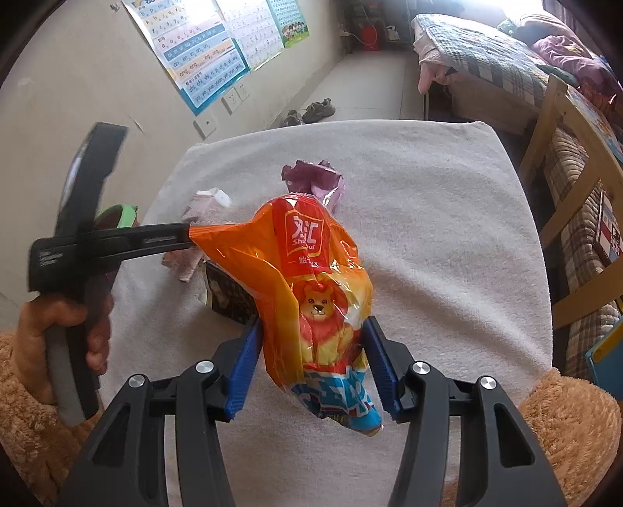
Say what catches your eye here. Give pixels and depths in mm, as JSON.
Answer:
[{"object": "dark brown carton", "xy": [228, 296], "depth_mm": 184}, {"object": "orange snack bag", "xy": [311, 280], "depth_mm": 108}]

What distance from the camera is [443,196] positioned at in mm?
204

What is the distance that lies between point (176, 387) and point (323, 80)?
6.122 feet

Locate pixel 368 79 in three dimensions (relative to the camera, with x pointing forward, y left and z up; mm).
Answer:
(1215, -373, 1219)

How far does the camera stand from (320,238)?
0.119m

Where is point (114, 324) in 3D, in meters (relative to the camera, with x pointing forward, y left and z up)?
(0.247, 0.282, -0.087)

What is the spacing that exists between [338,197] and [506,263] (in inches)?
6.81

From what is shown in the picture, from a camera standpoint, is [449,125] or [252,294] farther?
[449,125]

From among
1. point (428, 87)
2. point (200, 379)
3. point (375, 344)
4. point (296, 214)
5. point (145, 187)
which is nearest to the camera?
point (200, 379)

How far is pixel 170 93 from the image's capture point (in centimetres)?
51.6

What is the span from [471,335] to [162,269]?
334 mm

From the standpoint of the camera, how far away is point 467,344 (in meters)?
0.144

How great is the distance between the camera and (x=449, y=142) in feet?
0.766

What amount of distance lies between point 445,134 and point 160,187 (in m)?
0.748

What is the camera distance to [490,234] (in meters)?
0.174

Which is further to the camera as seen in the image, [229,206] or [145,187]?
[145,187]

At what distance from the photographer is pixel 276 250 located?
11.3cm

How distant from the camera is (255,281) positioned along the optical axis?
0.346ft
